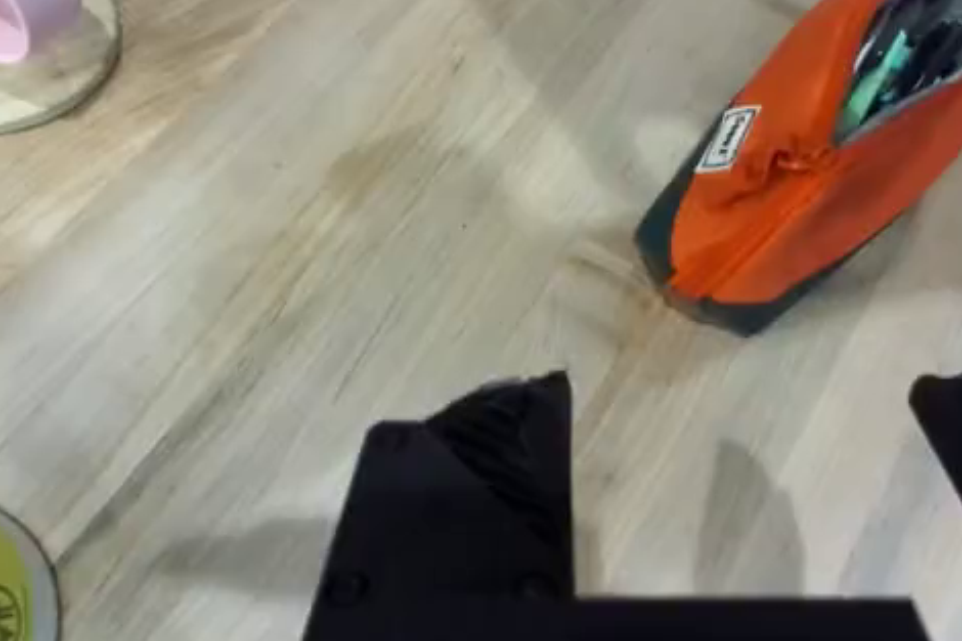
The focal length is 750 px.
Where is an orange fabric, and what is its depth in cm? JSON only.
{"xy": [778, 214], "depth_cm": 29.2}
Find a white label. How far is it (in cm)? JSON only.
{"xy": [737, 117], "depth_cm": 33.7}
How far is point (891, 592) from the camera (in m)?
0.345
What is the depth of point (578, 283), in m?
0.350
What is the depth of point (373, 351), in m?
0.325
